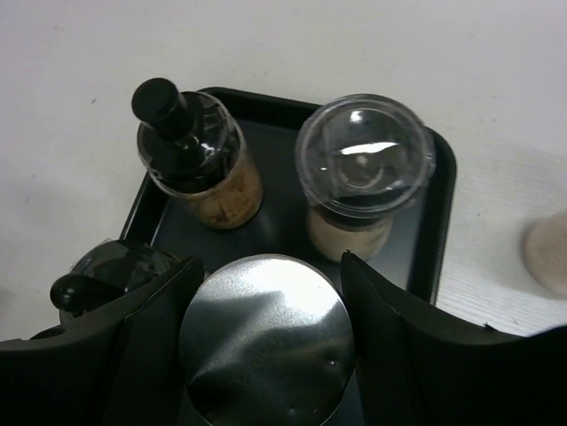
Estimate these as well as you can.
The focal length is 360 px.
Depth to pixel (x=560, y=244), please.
9.5 inches
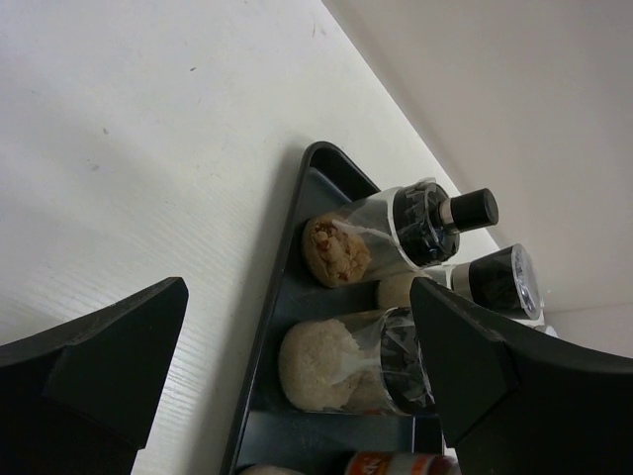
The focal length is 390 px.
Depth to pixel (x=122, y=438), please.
4.1 inches
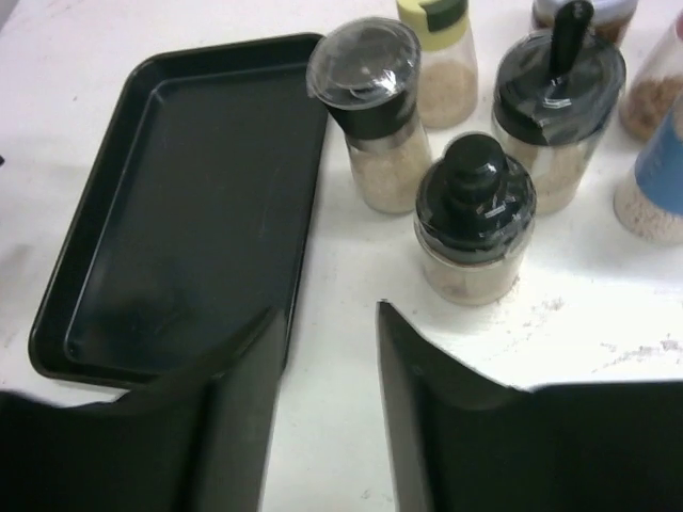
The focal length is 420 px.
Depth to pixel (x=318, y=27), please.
17.1 inches
